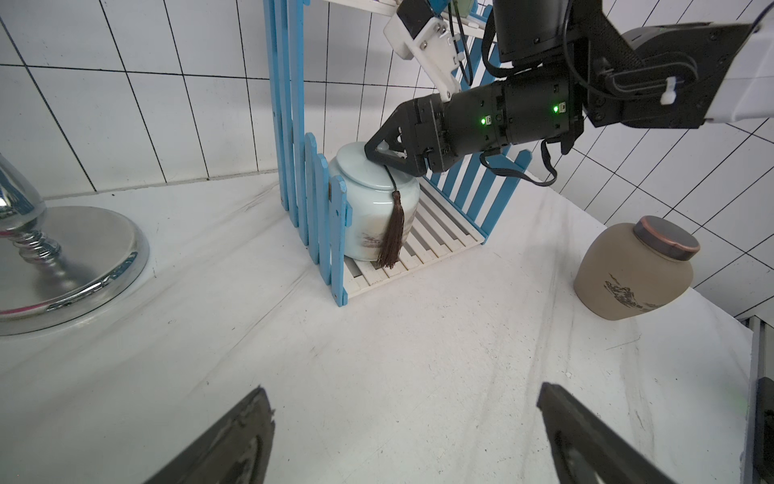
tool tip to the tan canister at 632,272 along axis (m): 0.256
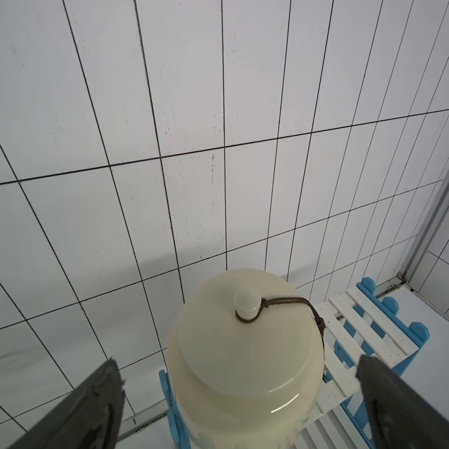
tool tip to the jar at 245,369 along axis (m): 0.041
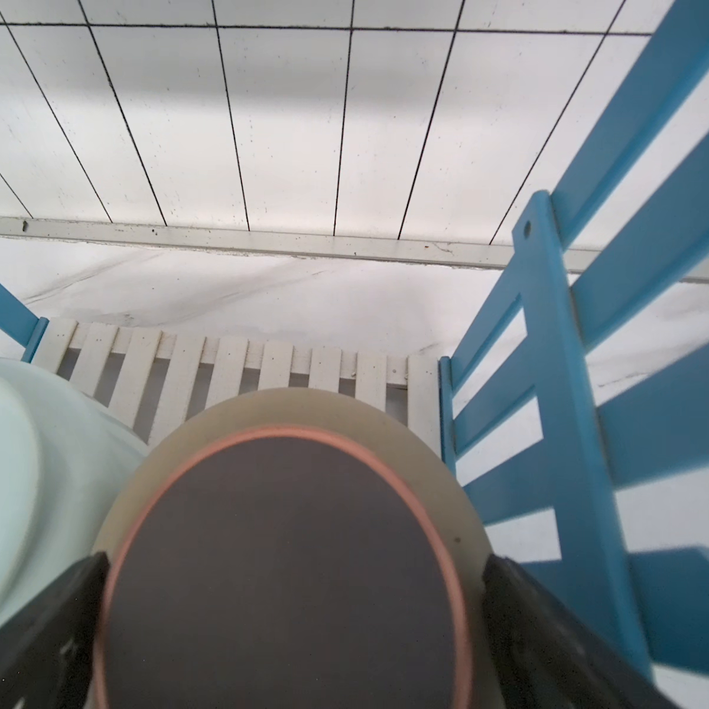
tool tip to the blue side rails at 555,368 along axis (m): 0.052
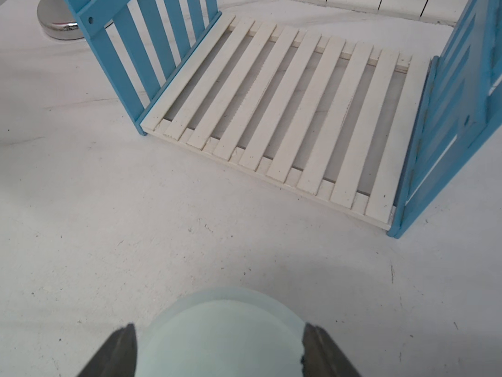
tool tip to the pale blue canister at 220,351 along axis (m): 0.031
